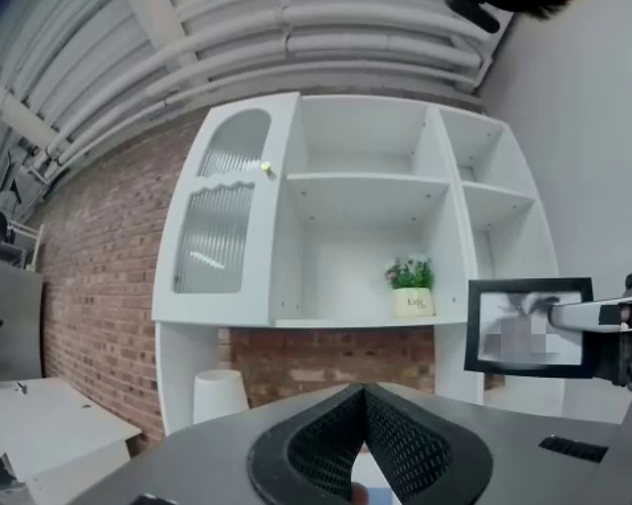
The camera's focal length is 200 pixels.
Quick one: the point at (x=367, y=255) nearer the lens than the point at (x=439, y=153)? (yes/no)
no

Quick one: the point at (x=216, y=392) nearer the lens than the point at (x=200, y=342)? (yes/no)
yes

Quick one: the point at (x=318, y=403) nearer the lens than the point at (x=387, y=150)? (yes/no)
yes

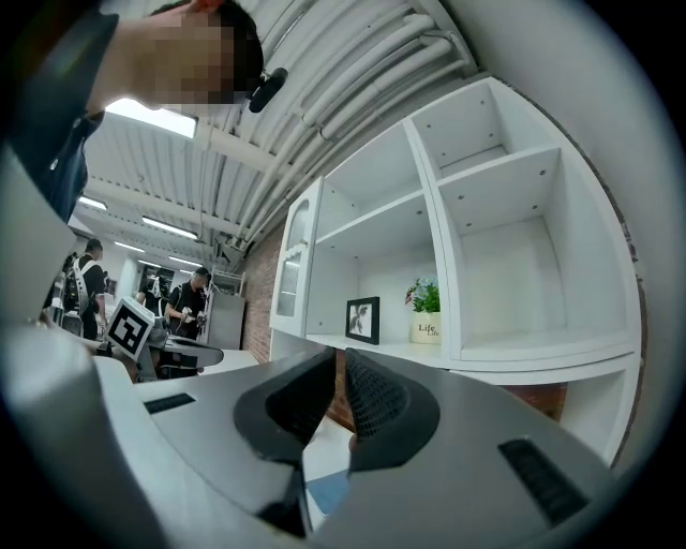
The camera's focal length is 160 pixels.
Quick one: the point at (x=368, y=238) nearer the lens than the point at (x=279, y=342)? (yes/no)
yes

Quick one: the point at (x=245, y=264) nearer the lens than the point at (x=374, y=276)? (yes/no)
no

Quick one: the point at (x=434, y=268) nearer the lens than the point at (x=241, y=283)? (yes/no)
yes

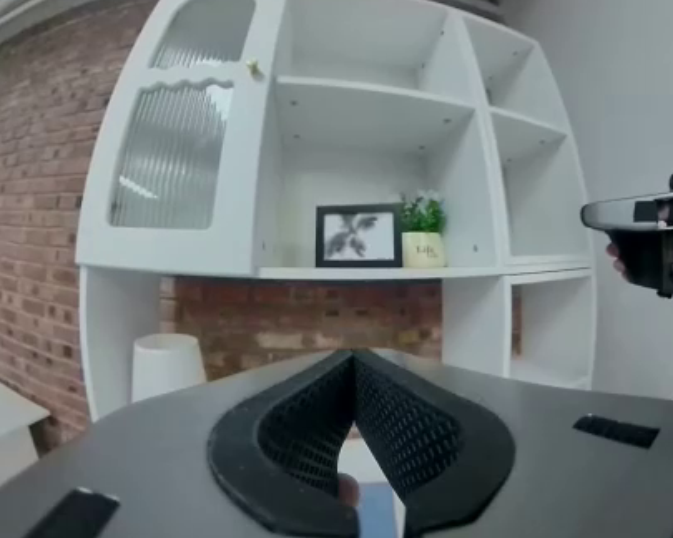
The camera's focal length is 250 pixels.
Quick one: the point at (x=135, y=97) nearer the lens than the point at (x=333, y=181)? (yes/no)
yes

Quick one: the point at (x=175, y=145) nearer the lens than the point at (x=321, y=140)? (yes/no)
yes

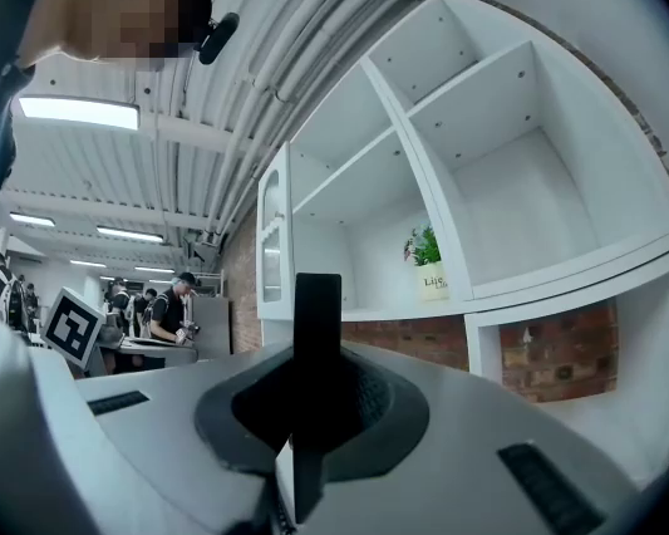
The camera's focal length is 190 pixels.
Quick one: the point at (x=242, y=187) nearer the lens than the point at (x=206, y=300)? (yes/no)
yes

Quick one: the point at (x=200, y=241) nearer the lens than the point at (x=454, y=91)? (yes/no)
no

